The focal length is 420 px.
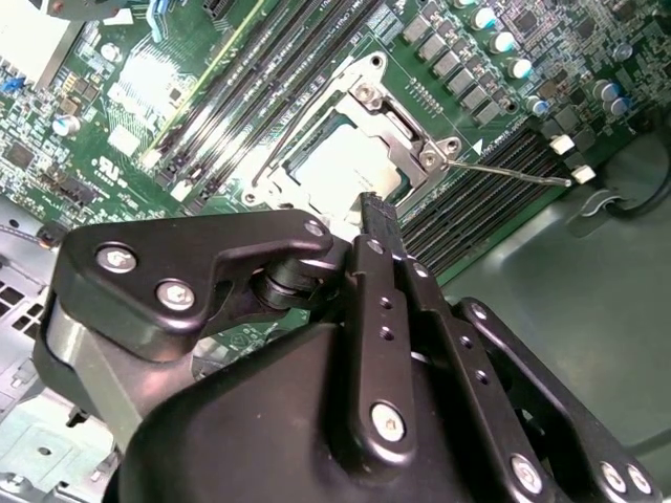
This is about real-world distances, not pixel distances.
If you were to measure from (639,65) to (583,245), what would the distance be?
87 mm

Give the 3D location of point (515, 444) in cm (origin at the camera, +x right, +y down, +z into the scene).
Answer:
(3.2, 3.5, 7.3)

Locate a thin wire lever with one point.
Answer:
(513, 173)

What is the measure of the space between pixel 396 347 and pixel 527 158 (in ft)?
0.542

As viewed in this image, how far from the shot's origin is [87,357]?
2.86 inches

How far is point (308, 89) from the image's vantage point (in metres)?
0.197

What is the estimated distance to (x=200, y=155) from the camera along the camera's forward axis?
0.692ft

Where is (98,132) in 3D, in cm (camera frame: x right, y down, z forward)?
(-12.0, -5.9, 20.9)

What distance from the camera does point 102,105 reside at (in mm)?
203

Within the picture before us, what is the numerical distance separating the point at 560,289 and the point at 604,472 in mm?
121

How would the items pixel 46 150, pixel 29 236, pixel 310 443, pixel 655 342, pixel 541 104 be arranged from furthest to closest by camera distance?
pixel 29 236 > pixel 46 150 > pixel 541 104 > pixel 655 342 > pixel 310 443

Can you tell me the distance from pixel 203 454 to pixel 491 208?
7.94 inches

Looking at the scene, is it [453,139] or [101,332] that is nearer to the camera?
[101,332]

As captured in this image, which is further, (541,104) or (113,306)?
(541,104)

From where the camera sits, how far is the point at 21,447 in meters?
0.203

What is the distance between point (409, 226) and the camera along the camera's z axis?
0.229 m

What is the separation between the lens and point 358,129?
0.201 metres

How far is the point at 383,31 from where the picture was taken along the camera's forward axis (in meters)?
0.185
